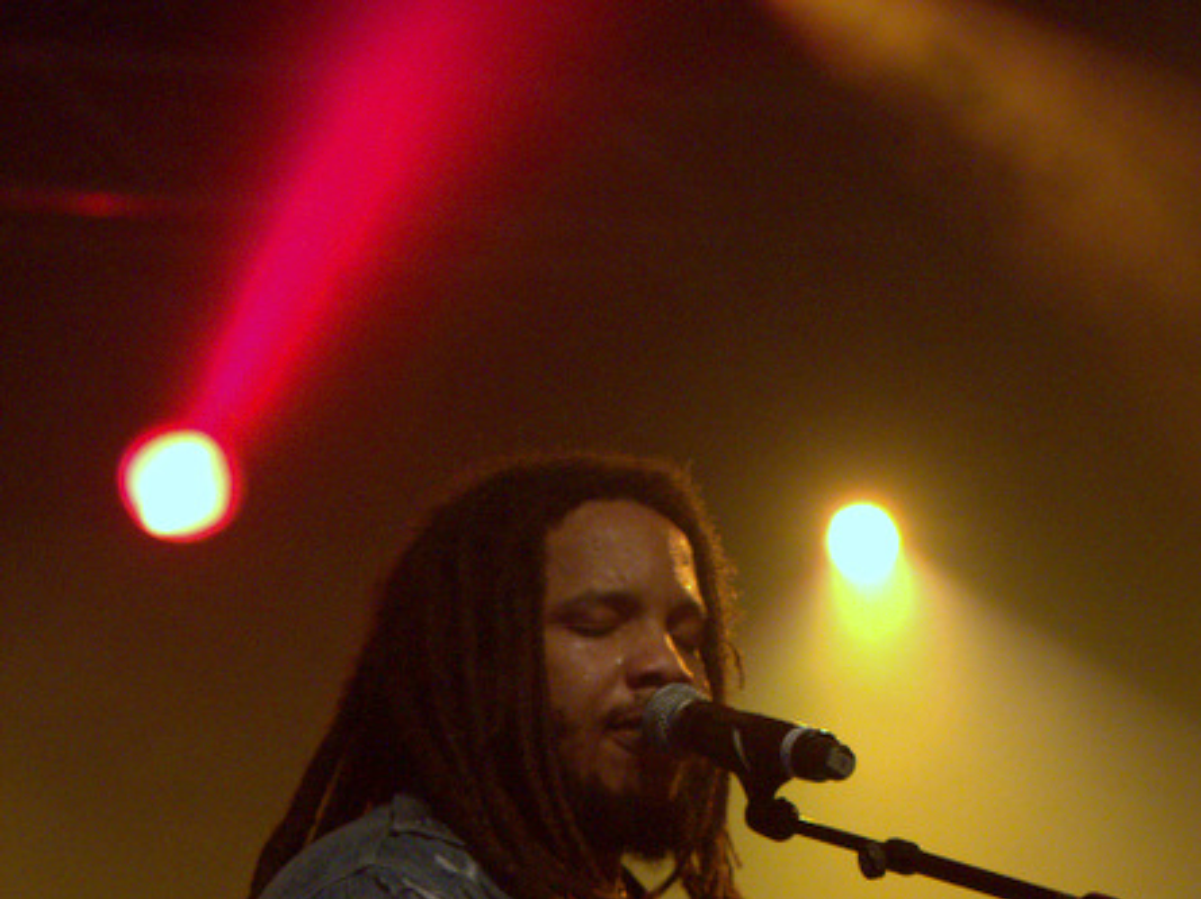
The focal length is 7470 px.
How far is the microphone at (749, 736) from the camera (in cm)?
530.0
